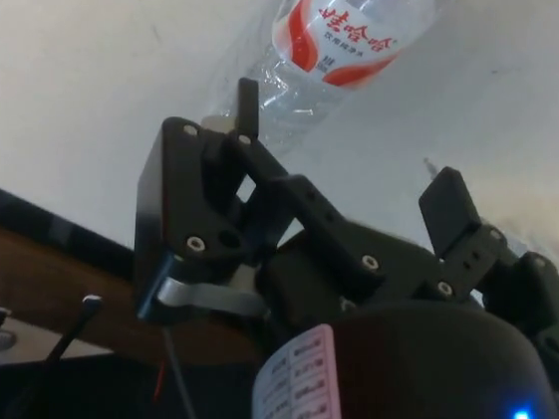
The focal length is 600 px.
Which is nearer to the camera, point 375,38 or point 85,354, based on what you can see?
point 375,38

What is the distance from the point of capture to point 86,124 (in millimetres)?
475

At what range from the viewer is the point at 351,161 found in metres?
0.477

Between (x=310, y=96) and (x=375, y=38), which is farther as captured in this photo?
(x=310, y=96)

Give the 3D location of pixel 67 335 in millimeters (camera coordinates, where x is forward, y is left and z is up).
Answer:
(1020, 358, -214)

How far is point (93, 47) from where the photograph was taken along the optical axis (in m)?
0.395

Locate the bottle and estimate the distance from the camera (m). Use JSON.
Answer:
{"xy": [352, 34], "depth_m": 0.273}

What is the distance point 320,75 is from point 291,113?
0.039 m

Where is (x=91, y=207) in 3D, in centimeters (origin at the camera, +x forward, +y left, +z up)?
(60.3, 18.7, 0.2)

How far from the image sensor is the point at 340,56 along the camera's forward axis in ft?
0.935

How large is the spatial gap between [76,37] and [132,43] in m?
0.036

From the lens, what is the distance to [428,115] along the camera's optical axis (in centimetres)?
41.7

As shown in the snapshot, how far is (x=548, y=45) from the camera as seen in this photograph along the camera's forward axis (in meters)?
0.351

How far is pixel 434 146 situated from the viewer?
447 mm

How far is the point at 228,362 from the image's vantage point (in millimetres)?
1238

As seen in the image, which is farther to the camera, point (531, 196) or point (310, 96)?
point (531, 196)

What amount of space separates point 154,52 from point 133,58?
1.8 centimetres

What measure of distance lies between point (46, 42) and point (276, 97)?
0.570 ft
